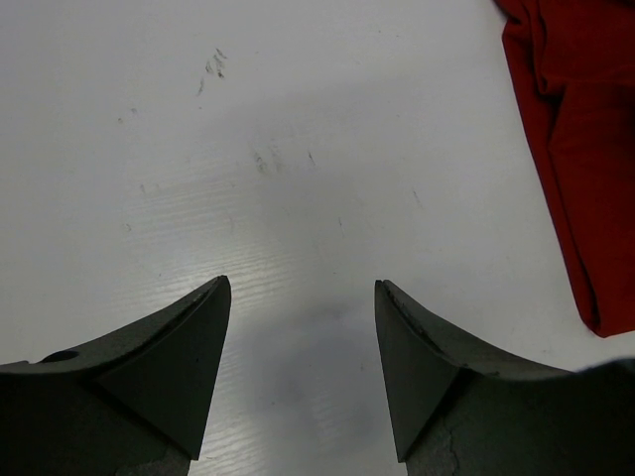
Q: Not the pixel distance, the real one: how far is pixel x=632, y=346 from pixel x=82, y=237? No need to be exact. Say it as you would aloud.
A: sixteen inches
Q: Quick one: depth of pixel x=75, y=36? No need to be exact. Say it as you would aloud.
A: eleven inches
Q: What distance separates pixel x=82, y=237 from the camera? No need to be exact. Say it as you would aloud.
A: ten inches
Q: What's the distance from my viewpoint to pixel x=239, y=360? No need to be exact. Say it as you would aloud.
A: ten inches
Q: Distance, pixel x=428, y=158 to pixel x=239, y=360? No need to be exact. Say it as you would aloud.
A: eight inches
